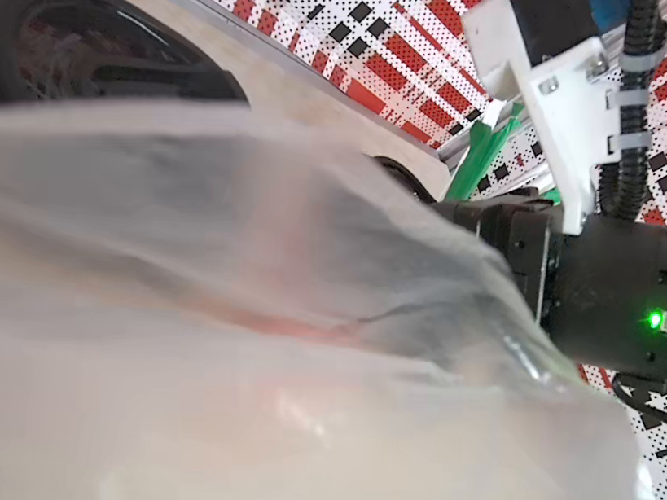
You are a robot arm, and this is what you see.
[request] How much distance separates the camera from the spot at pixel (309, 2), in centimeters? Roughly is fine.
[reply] 63 cm.
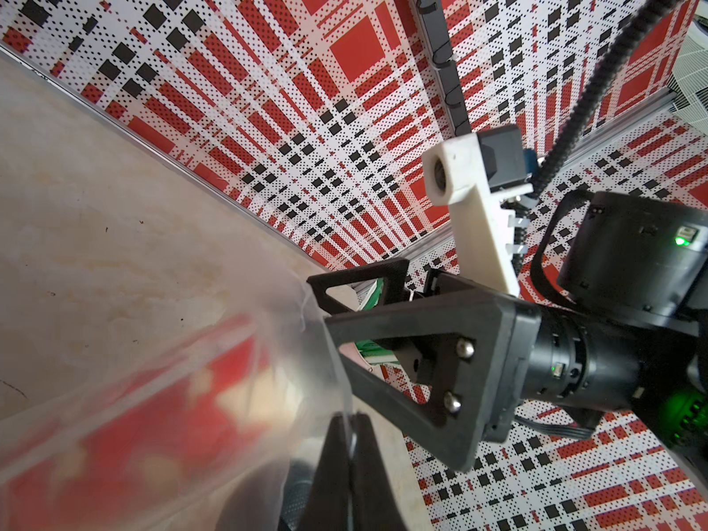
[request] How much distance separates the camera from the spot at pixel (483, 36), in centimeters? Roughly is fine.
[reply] 51 cm.
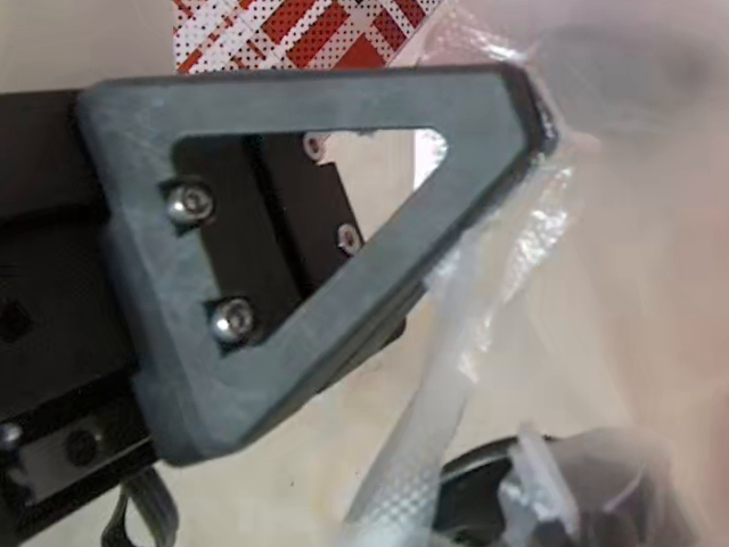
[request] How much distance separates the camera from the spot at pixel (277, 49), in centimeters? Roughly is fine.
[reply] 71 cm.
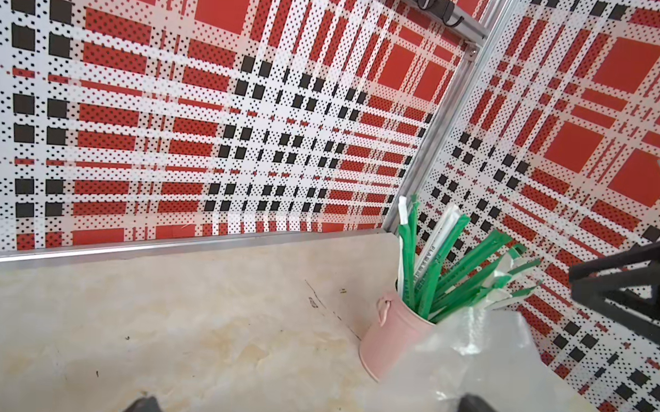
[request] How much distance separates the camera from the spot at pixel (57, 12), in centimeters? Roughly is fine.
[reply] 35 cm.
